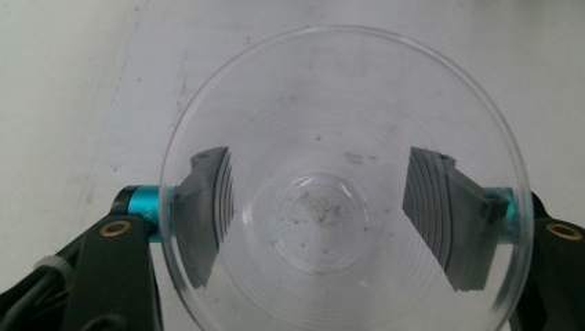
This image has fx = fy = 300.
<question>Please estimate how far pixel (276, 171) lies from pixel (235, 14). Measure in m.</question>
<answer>0.103 meters.</answer>
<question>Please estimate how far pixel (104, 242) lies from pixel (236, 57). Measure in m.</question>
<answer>0.134 meters.</answer>
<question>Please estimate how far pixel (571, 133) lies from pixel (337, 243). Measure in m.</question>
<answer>0.135 meters.</answer>
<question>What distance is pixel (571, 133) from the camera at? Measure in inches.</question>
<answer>6.1 inches.</answer>
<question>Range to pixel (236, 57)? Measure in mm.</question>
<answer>173 millimeters.</answer>
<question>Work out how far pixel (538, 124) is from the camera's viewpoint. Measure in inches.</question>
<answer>6.1 inches.</answer>
